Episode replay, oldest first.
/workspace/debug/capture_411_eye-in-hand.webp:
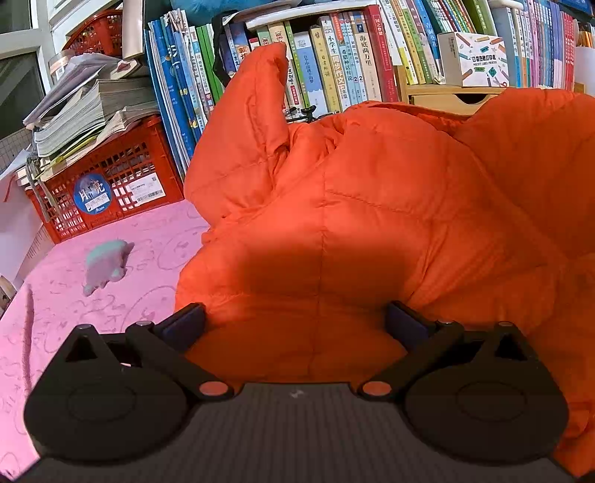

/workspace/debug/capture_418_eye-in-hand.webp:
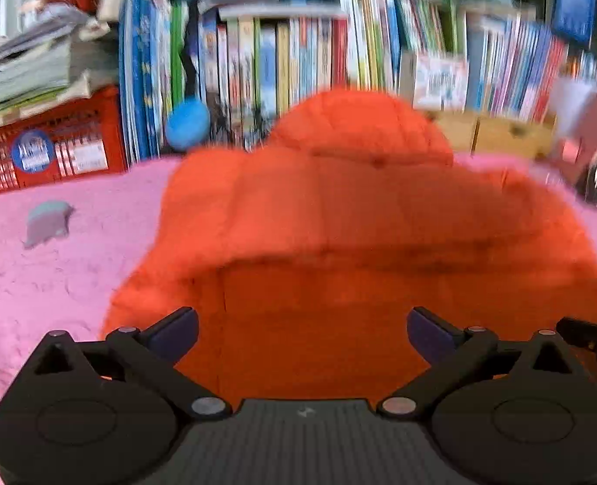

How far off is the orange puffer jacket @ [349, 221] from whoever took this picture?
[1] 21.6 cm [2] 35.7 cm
1
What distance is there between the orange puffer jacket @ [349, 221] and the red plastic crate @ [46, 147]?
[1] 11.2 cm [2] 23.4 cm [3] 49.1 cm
3
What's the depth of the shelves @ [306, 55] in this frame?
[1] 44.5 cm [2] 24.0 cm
1
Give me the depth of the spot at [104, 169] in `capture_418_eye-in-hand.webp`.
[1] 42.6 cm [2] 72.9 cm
1
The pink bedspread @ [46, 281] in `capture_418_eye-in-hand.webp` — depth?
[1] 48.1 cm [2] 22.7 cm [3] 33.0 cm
2
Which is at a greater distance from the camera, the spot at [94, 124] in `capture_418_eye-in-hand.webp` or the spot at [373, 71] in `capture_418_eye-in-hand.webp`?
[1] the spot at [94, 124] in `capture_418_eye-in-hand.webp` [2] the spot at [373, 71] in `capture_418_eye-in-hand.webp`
2
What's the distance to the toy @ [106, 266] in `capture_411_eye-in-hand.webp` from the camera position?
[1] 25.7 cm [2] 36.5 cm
1
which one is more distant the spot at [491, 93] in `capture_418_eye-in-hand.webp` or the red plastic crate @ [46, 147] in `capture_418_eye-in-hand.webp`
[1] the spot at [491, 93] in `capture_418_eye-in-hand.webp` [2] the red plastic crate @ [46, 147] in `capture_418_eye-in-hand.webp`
1
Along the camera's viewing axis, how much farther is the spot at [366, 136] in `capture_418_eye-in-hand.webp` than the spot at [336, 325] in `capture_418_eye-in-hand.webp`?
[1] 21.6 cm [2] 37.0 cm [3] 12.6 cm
1
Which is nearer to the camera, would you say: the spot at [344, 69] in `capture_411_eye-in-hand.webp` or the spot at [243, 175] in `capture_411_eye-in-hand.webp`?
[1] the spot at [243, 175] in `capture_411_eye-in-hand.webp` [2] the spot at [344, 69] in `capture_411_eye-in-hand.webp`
1
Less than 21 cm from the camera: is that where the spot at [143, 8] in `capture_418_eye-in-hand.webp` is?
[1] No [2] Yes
1
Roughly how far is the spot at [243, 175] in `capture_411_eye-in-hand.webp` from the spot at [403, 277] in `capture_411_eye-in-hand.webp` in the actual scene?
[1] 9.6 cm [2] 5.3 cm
1
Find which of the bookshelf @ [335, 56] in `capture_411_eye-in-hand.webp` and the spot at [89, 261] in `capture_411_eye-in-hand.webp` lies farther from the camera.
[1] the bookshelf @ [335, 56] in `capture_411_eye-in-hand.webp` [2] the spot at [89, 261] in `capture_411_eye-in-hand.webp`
1
